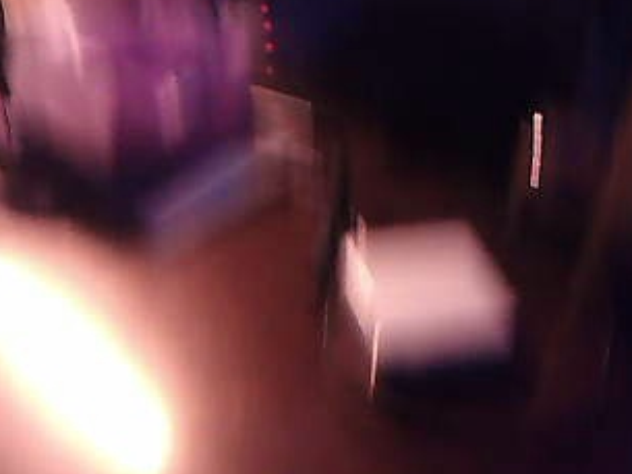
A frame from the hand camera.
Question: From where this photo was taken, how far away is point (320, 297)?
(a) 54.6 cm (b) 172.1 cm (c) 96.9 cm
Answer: a

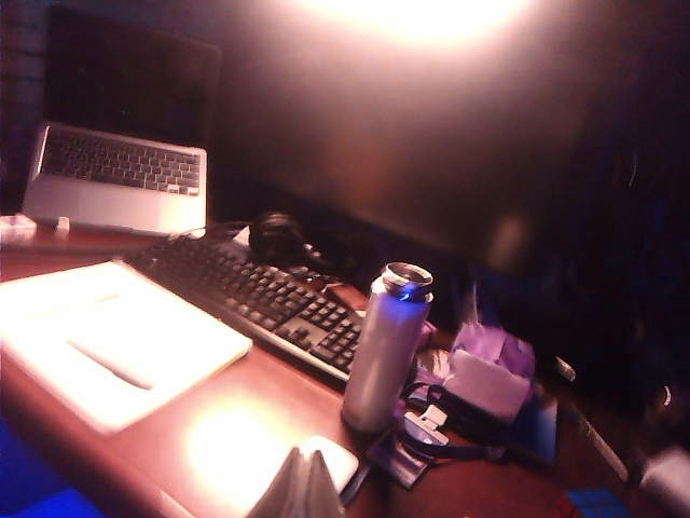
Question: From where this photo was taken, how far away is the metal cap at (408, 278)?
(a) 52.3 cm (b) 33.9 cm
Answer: a

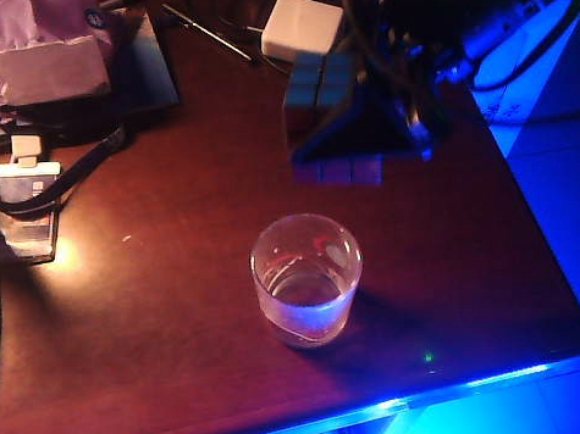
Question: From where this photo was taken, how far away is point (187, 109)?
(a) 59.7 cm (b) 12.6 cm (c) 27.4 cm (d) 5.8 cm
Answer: a

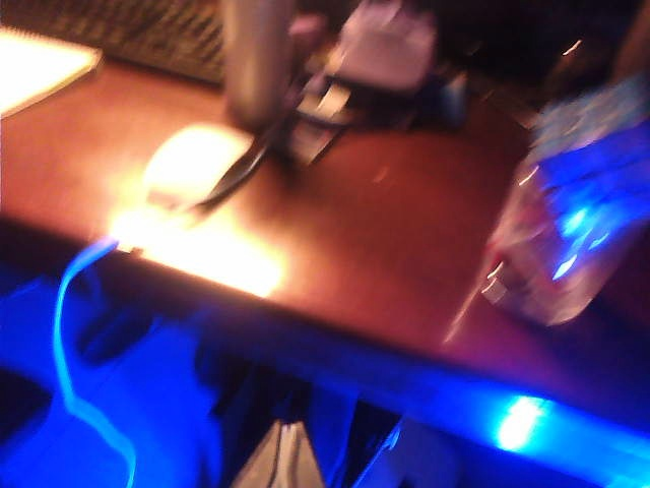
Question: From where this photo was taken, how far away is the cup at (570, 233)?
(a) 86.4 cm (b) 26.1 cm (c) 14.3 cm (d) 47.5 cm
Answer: b

